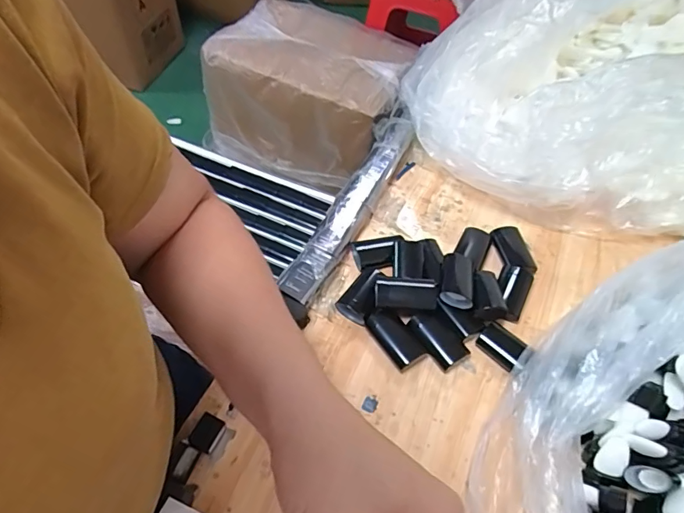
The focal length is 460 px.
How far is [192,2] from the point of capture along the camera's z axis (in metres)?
1.978

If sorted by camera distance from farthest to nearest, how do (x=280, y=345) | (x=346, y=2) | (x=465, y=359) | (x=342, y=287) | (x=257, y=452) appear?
(x=346, y=2) > (x=342, y=287) > (x=465, y=359) > (x=257, y=452) > (x=280, y=345)

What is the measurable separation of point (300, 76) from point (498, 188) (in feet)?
2.734

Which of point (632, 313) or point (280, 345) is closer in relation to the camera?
point (280, 345)

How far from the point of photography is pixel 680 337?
371mm

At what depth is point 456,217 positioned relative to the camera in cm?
56.1

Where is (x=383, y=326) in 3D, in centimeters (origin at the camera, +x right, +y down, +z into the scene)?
(4.0, 6.7, 45.0)

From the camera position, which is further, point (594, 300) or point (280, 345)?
point (594, 300)

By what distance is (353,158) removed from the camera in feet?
4.097

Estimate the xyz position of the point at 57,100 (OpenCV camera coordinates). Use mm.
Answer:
(-123, -68, 201)

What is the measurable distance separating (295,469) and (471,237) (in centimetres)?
39.0

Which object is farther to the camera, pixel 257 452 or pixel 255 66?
pixel 255 66

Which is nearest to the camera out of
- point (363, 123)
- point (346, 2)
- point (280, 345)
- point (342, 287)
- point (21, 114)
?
point (21, 114)

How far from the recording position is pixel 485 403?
1.371 feet

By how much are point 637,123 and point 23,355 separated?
1.815 ft

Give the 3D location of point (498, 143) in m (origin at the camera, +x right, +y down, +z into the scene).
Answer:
(0.172, -0.124, 0.511)

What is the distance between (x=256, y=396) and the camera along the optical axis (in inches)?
9.45

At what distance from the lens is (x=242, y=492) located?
364 millimetres

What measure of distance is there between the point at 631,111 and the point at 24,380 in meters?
0.547

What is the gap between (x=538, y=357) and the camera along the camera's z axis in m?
0.414

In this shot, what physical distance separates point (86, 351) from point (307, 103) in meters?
1.125

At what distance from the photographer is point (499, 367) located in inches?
17.48

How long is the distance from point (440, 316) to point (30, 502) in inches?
14.09
